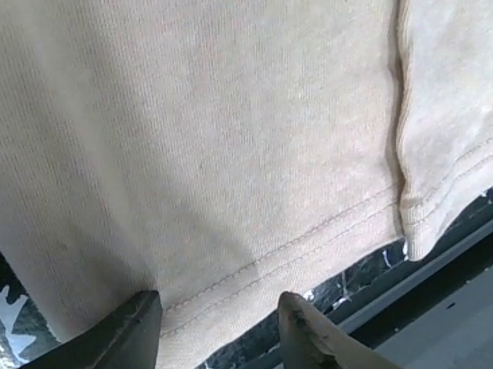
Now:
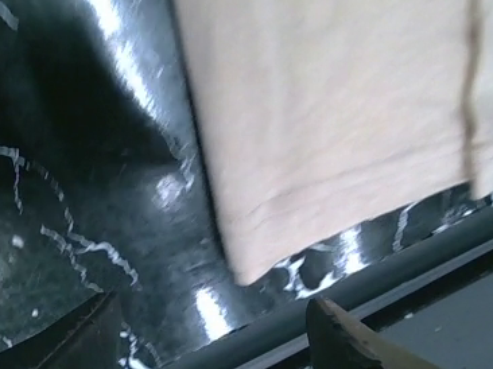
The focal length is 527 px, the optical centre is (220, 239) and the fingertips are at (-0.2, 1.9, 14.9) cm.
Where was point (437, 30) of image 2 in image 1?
[348, 69]
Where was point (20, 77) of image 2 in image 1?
out of view
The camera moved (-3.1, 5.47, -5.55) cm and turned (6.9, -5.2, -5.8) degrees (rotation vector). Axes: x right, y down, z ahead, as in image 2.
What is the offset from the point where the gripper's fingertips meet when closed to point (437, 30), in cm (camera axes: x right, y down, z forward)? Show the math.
Match in image 1: (348, 69)
Lens distortion: small
With the camera's turn undone = (348, 69) rotated by (-6.9, 5.2, 5.8) degrees = (409, 149)
Shift in y = 149 - 30 = 119 px
Pixels from centre = 149 - 239 = -90 px
Depth = (focal length * move down - pixels from centre * move ahead) / shift = (527 * 5.47 - (-90) * (-5.55)) / 119 = (2882.69 - 499.5) / 119 = 2383.19 / 119 = 20.0 cm
Right of the camera = (x - centre x) * depth / focal length = (437 - 220) * 20.0 / 527 = 8.2 cm
Down from the camera = (y - centre y) * depth / focal length = (30 - 239) * 20.0 / 527 = -7.9 cm
From the fingertips = (right, down, depth) - fingertips = (8.2, -7.9, 20.0) - (-0.2, 1.9, 14.9) = (8.4, -9.8, 5.1) cm
If I closed now, would that point be between the fingertips? no
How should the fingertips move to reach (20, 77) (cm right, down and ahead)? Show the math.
Match in image 1: out of view, so can't triangulate
Estimated depth ≈ 15.4 cm
Right of the camera = (x - centre x) * depth / focal length = (20 - 220) * 15.4 / 527 = -5.8 cm
Down from the camera = (y - centre y) * depth / focal length = (77 - 239) * 15.4 / 527 = -4.7 cm
From the fingertips = (right, down, depth) - fingertips = (-5.8, -4.7, 15.4) - (-0.2, 1.9, 14.9) = (-5.6, -6.6, 0.5) cm
If I closed now, would that point be between the fingertips? no
